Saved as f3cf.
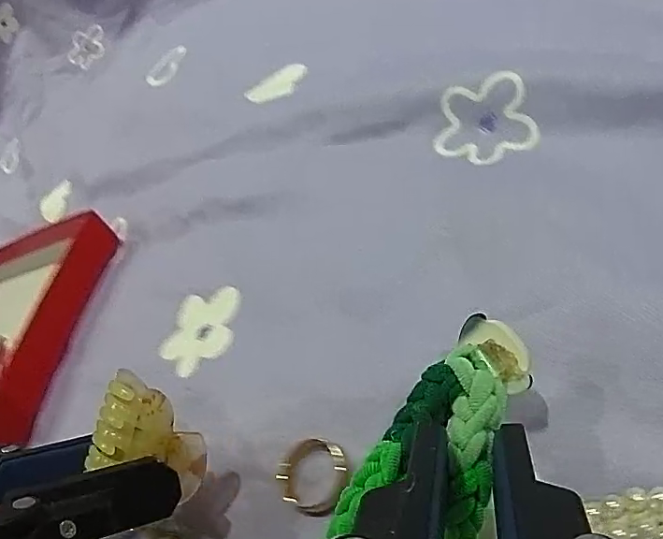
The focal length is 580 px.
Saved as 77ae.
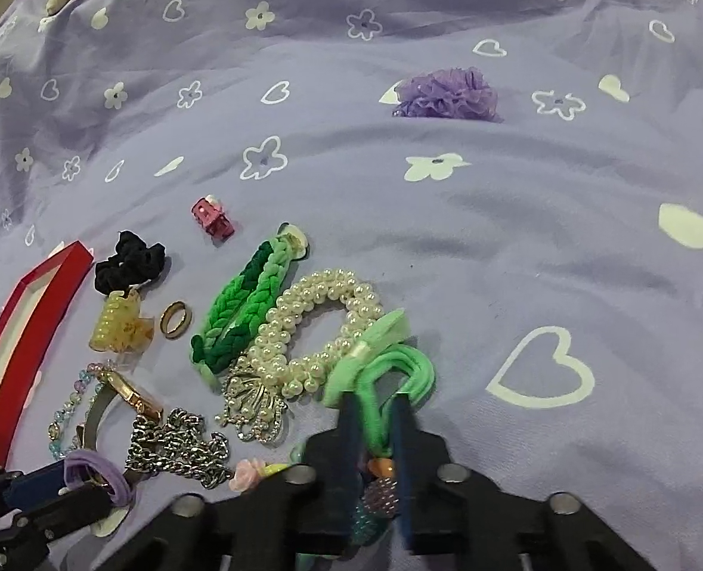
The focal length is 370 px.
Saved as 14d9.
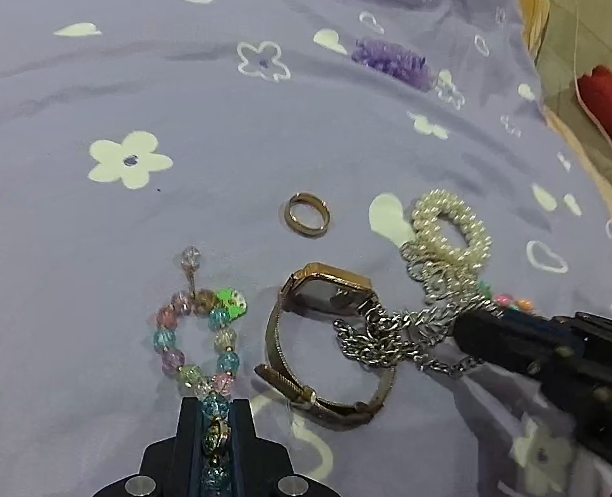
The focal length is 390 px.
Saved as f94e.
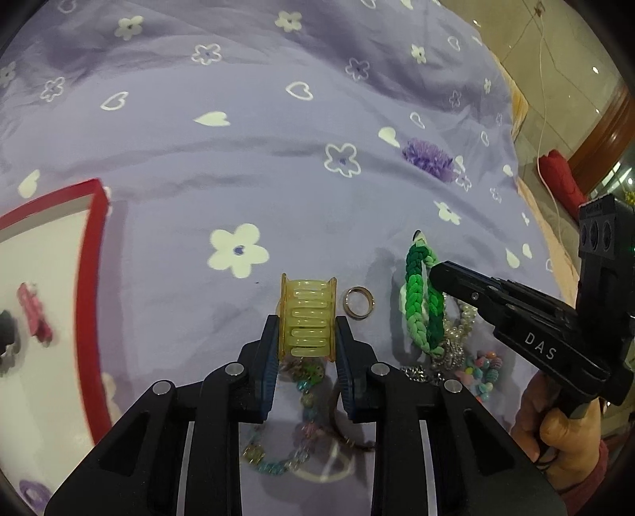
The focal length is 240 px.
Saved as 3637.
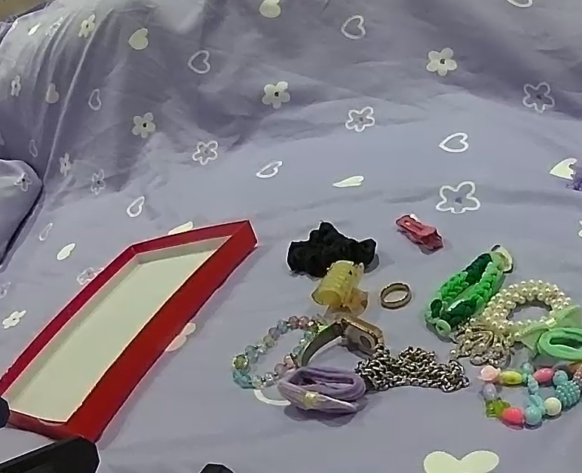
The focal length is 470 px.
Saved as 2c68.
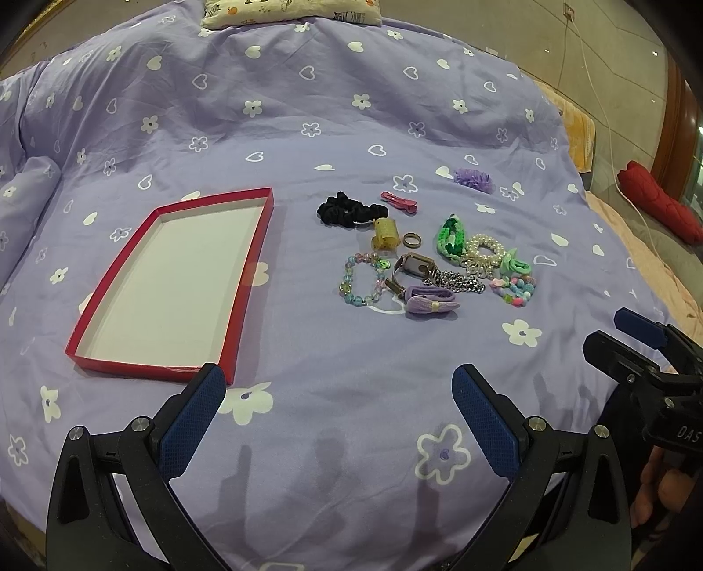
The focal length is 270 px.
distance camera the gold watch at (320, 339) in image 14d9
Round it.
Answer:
The depth is 6 inches.
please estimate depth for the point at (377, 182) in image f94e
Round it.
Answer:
About 9 inches from the camera.
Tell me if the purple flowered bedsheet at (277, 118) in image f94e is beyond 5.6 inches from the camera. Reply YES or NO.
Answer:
YES
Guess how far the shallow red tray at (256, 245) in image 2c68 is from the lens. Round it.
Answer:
The shallow red tray at (256, 245) in image 2c68 sits about 11 inches away.
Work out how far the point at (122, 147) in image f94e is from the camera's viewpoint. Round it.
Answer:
The camera is 7 inches from the point at (122, 147) in image f94e.
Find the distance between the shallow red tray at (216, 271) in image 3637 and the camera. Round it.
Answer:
The depth is 17 inches.
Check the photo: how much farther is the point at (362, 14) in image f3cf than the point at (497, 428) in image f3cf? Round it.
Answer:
Around 8 inches, I think.
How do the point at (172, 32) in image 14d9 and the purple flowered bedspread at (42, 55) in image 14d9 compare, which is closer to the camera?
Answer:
The nearer one is the purple flowered bedspread at (42, 55) in image 14d9.
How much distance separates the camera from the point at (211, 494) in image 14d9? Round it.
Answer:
Roughly 4 inches.
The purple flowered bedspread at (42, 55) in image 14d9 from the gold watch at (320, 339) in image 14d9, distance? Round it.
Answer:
Just about 10 inches.
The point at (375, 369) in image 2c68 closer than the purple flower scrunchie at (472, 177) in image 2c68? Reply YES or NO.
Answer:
YES
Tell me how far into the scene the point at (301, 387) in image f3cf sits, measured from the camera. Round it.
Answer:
Close to 8 inches.
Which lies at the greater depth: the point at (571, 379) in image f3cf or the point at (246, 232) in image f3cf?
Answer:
The point at (246, 232) in image f3cf is the farther one.
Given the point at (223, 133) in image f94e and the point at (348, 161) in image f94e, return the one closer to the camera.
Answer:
The point at (223, 133) in image f94e sits closer.
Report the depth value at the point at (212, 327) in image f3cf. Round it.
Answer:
Its depth is about 9 inches.
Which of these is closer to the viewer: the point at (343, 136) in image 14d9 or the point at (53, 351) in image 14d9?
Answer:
The point at (53, 351) in image 14d9 is in front.
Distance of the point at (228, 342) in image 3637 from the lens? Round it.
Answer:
14 inches or so.
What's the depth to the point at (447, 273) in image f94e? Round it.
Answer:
Maybe 6 inches.
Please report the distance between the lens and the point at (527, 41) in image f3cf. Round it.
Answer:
It's about 9 inches away.
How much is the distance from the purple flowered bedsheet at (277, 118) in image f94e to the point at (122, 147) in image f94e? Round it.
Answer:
About 7 inches apart.
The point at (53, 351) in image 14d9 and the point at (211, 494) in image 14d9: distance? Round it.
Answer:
About 3 inches apart.
